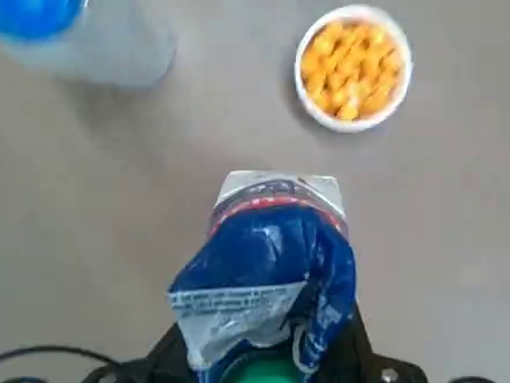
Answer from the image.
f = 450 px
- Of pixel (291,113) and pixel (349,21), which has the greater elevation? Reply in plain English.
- Of pixel (291,113) and pixel (349,21), pixel (349,21) is higher.
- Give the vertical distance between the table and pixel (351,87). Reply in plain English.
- Measured up from the table, pixel (351,87) is at 58 millimetres.
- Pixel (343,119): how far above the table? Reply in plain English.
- Relative to the table, the height of pixel (343,119) is 58 millimetres.
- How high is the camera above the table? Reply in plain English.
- The lens's height over the table is 511 millimetres.
